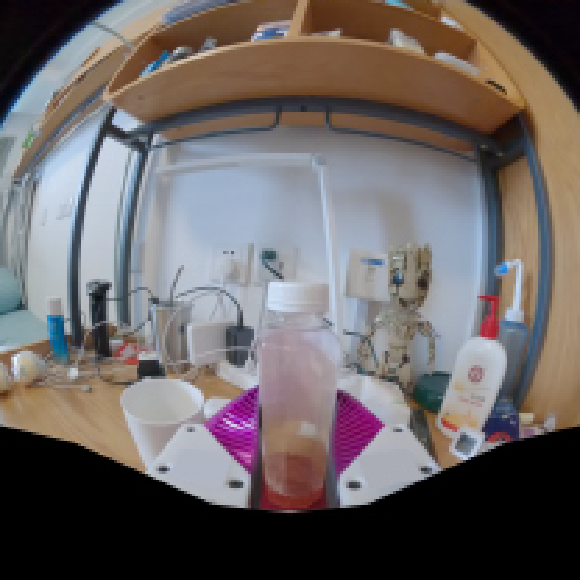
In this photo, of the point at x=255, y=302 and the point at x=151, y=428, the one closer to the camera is the point at x=151, y=428.
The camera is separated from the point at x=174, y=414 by 19.9 cm.
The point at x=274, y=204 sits 46.3 cm from the camera.
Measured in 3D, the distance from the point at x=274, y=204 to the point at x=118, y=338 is 44.7 cm.
